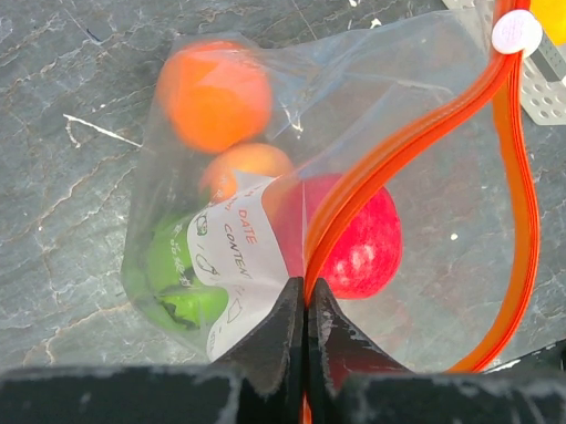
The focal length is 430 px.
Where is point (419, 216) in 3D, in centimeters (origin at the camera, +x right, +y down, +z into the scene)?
(12.5, 0.4, 38.9)

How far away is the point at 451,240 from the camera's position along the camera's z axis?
1.305ft

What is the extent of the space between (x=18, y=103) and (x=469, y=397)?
0.368 m

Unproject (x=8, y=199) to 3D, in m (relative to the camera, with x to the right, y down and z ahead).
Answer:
(-0.202, -0.009, 0.330)

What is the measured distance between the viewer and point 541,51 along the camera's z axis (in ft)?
0.984

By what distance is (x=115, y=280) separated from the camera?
1.147 ft

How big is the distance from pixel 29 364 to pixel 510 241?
437mm

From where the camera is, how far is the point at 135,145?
34.1cm

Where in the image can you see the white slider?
[516, 32]

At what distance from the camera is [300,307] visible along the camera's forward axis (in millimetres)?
114

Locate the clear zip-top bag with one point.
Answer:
[286,187]

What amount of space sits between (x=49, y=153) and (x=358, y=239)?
0.796 ft

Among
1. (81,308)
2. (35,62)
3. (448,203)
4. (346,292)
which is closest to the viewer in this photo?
(346,292)

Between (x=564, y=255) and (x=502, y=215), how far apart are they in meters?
0.090

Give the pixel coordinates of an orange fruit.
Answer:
(215, 92)

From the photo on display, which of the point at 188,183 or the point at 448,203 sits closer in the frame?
the point at 188,183

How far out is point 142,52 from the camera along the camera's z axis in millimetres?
334

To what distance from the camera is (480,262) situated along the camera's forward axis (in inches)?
16.00

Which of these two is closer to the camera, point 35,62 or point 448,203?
point 35,62

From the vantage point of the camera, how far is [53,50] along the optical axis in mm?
324
